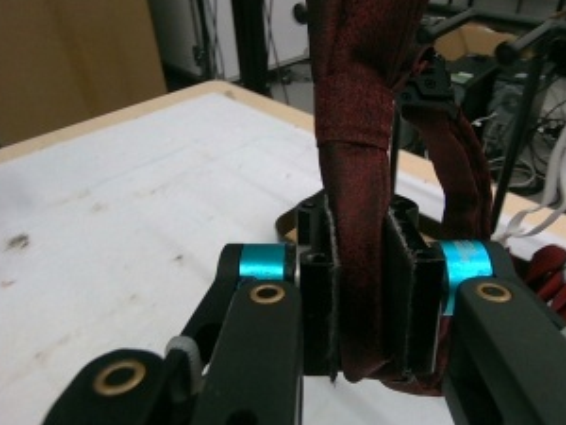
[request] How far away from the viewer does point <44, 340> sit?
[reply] 30.1 centimeters
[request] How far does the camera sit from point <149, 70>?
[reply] 198.6 centimeters
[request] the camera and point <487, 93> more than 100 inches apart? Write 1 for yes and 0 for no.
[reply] 0
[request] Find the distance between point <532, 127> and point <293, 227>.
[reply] 167.0 centimeters
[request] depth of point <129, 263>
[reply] 35.9 centimeters
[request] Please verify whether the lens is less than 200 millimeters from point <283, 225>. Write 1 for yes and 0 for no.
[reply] 0
